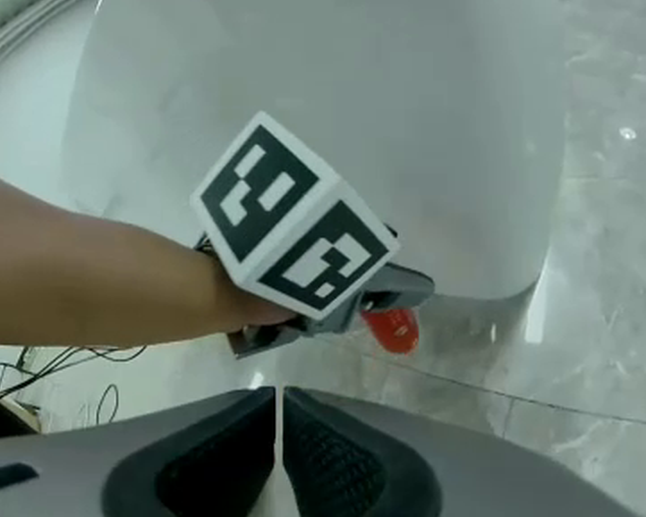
**What is the distance between point (136, 129) and point (340, 303), measured point to point, in inches?**
14.9 inches

**What is the distance between point (364, 31) and point (326, 346), measured point to point, in inches?**
18.1 inches

**What is the distance between point (433, 186) and point (351, 224), measured point to point, in inches?**
7.3 inches

**Camera distance of point (340, 303), in inches?**
6.5 inches

**Please tell me the depth of point (433, 186) as seen from the camera. I need it in inches.**
10.3 inches

